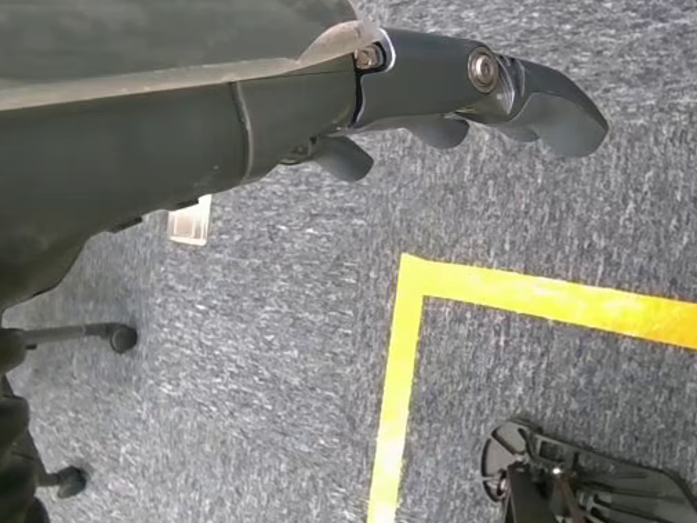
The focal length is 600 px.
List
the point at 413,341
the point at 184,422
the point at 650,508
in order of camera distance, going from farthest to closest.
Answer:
the point at 184,422
the point at 413,341
the point at 650,508

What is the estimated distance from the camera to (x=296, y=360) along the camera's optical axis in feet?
2.908

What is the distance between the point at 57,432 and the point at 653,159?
47.81 inches

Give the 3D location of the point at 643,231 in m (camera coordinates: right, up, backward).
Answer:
(0.303, 0.032, -0.575)

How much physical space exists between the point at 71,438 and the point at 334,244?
74.5cm

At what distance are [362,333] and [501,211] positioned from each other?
25.6cm

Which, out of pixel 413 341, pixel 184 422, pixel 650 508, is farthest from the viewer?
pixel 184 422

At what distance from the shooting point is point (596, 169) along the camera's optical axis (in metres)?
0.613

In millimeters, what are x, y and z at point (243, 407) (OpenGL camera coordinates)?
(-159, -227, -945)

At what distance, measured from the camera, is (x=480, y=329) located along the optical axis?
68.1 cm

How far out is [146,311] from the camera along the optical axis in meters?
1.114

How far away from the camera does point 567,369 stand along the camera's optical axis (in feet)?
2.006

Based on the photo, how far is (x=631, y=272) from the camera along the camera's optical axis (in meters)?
0.579

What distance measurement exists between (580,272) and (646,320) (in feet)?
0.283

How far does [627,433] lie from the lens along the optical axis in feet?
1.857

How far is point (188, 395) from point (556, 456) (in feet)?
2.104

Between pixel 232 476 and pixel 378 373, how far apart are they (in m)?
0.330

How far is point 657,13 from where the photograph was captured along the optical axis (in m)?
0.586

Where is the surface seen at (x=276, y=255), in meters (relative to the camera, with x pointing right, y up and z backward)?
(-0.104, 0.008, -0.922)

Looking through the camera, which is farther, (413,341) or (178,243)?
(178,243)

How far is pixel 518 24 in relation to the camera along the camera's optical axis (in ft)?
2.256

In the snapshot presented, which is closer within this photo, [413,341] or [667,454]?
[667,454]
